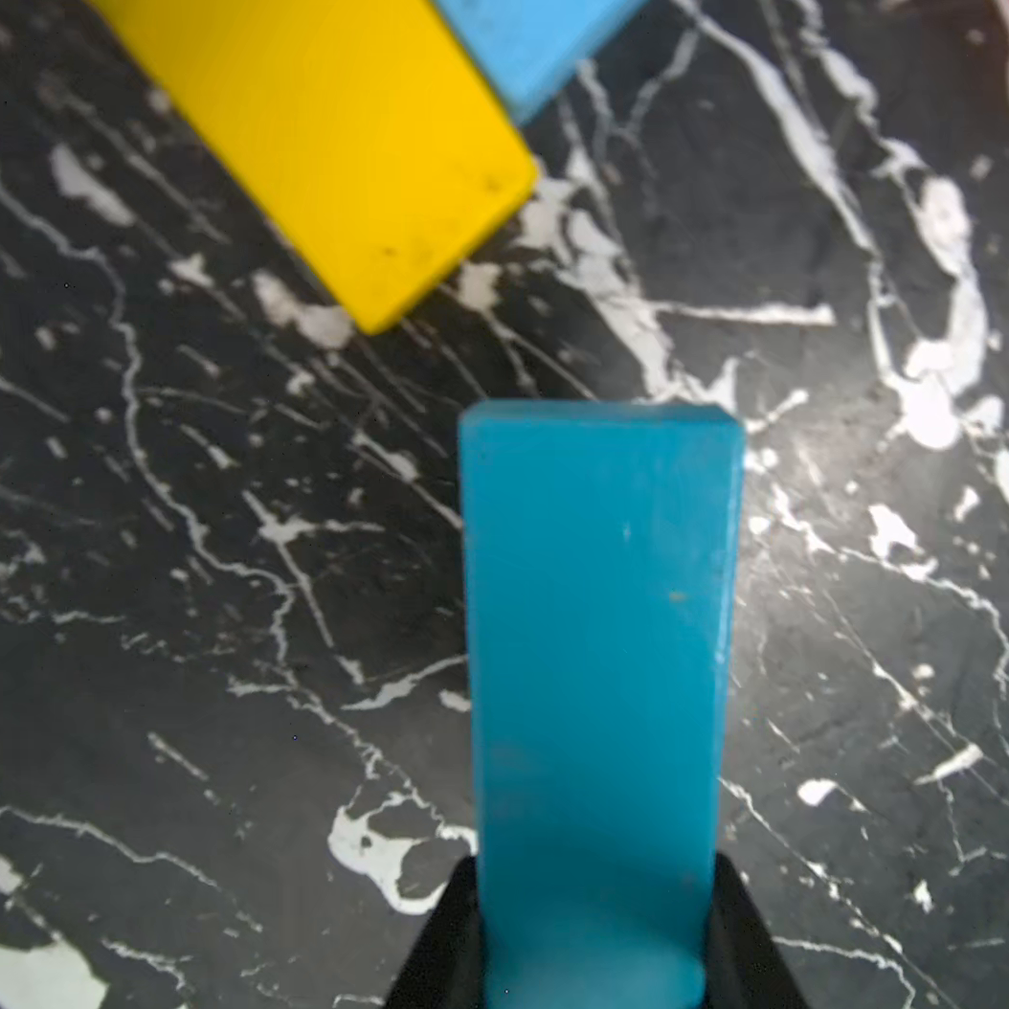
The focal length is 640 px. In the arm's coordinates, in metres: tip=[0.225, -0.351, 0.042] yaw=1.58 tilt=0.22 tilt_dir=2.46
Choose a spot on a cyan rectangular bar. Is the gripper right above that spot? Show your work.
Cyan rectangular bar: at (573, 942)
Going straight down, the gripper lands at: (596, 891)
Offset right in the image ≈ -0.005 m
Offset up in the image ≈ 0.010 m (measured parallel to the ground, though from here the point appears below the landing spot)
Image right, in the arm's axes = (cos(yaw), sin(yaw)) = (cos(1.58), sin(1.58)) = (-0.009, 1.000)
Image up, in the arm's axes = (-sin(yaw), cos(yaw)) = (-1.000, -0.009)
Move = offset right × image right + offset up × image up = -0.005 × (-0.009, 1.000) + 0.010 × (-1.000, -0.009) = (-0.010, -0.005) m
New position = tip + move = (0.225, -0.351) + (-0.010, -0.005) = (0.215, -0.356) m
Distance to move = √((-0.010)² + (-0.005)²) = 0.011 m
Lined up (within 0.02 m)? 0.011 < 0.02, so yes
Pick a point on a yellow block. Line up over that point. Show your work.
Yellow block: at (312, 65)
Going straight down, the gripper lands at: (596, 891)
Offset right in the image ≈ -0.029 m
Offset up in the image ≈ 0.102 m
Image right, in the arm's axes = (cos(yaw), sin(yaw)) = (cos(1.58), sin(1.58)) = (-0.009, 1.000)
Image up, in the arm's axes = (-sin(yaw), cos(yaw)) = (-1.000, -0.009)
Move = offset right × image right + offset up × image up = -0.029 × (-0.009, 1.000) + 0.102 × (-1.000, -0.009) = (-0.102, -0.030) m
New position = tip + move = (0.225, -0.351) + (-0.102, -0.030) = (0.123, -0.381) m
Distance to move = √((-0.102)² + (-0.030)²) = 0.106 m
Lined up before the move (within 0.02 m)? 0.106 ≥ 0.02, so no
